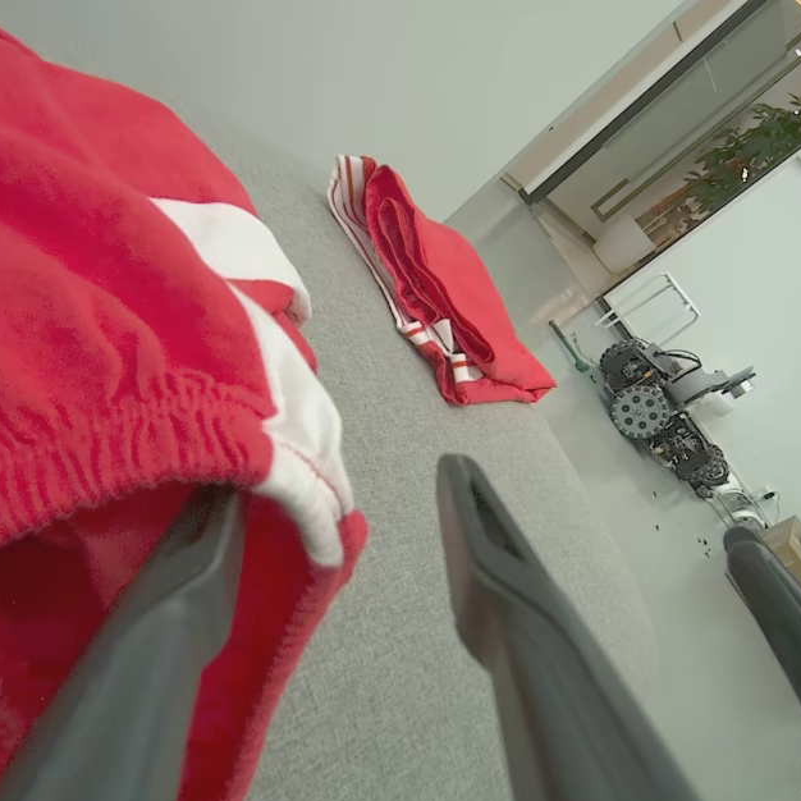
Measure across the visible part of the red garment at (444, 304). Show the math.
Actual span ≈ 20.0 cm
Opposite edges: (357, 158), (502, 399)
Apparent span = √((502 − 357)² + (399 − 158)²) = 281 px
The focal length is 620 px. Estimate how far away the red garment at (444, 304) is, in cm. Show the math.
Depth = focal length × actual span ÷ apparent span = 620 × 20.0 ÷ 281 = 44.1 cm
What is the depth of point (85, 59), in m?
0.321
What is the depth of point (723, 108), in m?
3.602
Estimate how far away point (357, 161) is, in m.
0.436
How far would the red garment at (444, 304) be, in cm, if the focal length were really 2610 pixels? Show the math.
Depth = focal length × actual span ÷ apparent span = 2610 × 20.0 ÷ 281 = 185.8 cm
